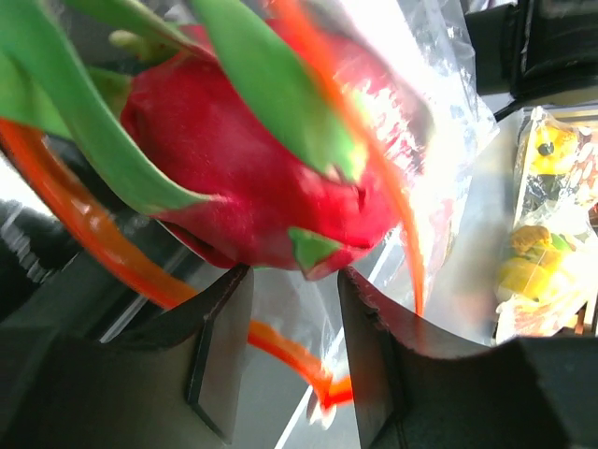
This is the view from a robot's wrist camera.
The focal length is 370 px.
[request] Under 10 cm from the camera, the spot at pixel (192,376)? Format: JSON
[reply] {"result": true}
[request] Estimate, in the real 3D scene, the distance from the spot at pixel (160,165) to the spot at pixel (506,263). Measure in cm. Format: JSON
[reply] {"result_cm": 56.3}
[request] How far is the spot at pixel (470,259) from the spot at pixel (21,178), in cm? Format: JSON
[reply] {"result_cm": 45.5}
